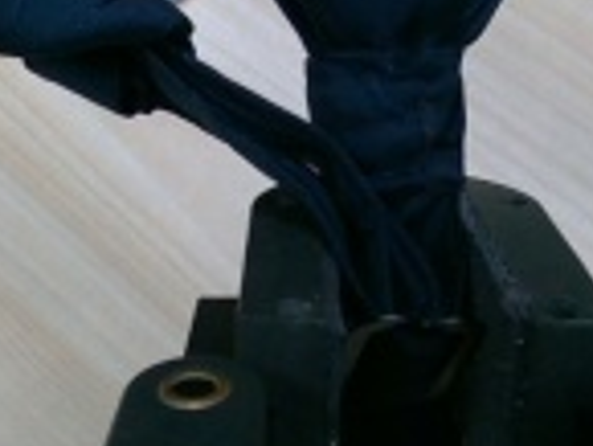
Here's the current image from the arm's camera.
Prompt: camera to point x=513, y=313 distance pls
Options: 0.118 meters | 0.050 meters | 0.033 meters | 0.077 meters
Response: 0.077 meters

Prompt: Point x=226, y=214 is how far from the camera?
Options: 0.233 meters | 0.109 meters | 0.340 meters | 0.159 meters
Response: 0.233 meters

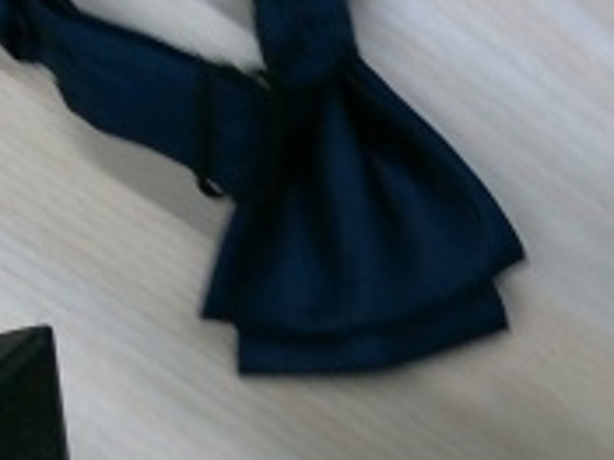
Prompt: camera to point x=328, y=405 distance pls
Options: 0.139 meters | 0.276 meters | 0.070 meters | 0.549 meters
Response: 0.139 meters

Prompt: Point x=450, y=296 is how far from the camera?
Options: 0.135 meters | 0.080 meters
Response: 0.135 meters

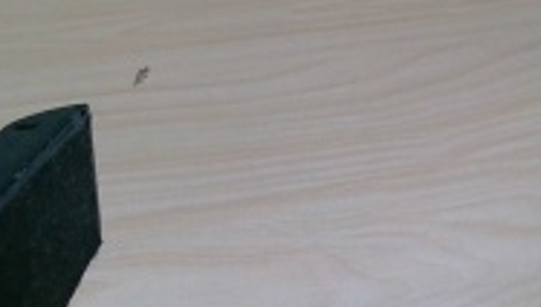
Prompt: camera to point x=418, y=68 distance pls
Options: 0.341 meters | 0.579 meters
Response: 0.341 meters

Prompt: Point x=371, y=241 is how far from the camera?
Options: 0.142 meters | 0.264 meters | 0.491 meters | 0.077 meters
Response: 0.264 meters

